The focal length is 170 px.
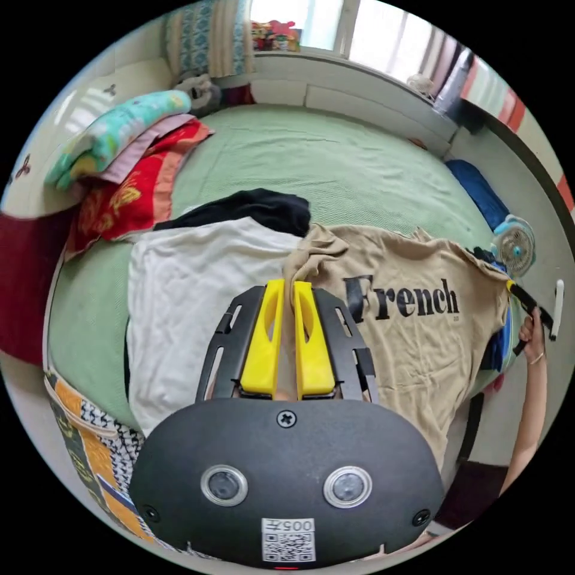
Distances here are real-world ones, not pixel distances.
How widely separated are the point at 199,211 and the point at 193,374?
0.812ft

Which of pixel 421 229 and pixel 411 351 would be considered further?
pixel 421 229

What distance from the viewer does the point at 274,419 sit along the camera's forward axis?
0.152ft

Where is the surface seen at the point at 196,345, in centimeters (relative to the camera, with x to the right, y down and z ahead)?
(-12.5, 7.4, 19.8)

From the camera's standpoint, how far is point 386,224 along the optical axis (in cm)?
37.6

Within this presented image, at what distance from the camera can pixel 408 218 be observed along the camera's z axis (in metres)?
0.40

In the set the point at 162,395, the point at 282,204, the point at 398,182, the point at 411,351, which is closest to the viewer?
the point at 162,395

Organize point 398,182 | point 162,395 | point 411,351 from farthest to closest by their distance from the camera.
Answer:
point 398,182
point 411,351
point 162,395

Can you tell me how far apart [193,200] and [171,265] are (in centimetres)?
25.3

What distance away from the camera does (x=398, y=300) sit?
0.31 m

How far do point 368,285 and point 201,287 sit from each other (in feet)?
0.96

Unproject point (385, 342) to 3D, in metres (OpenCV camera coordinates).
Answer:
(0.183, 0.098, 0.282)

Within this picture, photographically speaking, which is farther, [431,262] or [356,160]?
[356,160]

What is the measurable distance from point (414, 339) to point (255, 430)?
14.84 inches

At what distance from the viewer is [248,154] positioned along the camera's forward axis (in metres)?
0.44

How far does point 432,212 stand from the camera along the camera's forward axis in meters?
0.43

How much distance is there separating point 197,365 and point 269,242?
19.7 cm

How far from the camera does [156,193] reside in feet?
1.02

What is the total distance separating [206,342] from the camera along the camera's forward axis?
0.663 ft

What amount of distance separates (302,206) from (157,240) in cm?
24.1

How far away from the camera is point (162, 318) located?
0.621 feet

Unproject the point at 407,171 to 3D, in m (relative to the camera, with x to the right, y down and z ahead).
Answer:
(0.553, -0.560, 0.546)
